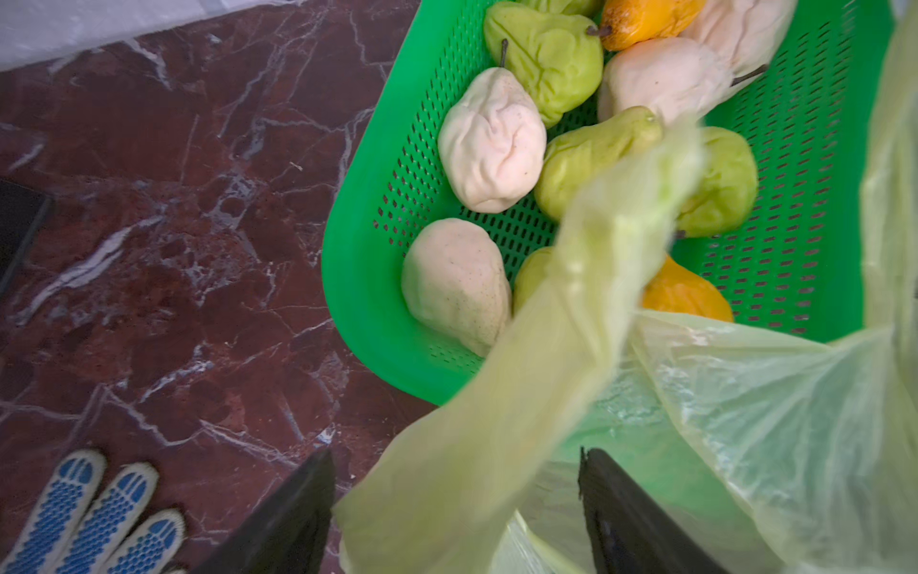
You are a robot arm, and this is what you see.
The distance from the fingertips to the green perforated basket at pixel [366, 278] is ten centimetres.
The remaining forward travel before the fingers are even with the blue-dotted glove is seven centimetres.
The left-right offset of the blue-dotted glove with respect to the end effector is twenty-four centimetres to the left.
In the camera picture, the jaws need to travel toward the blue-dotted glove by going down.
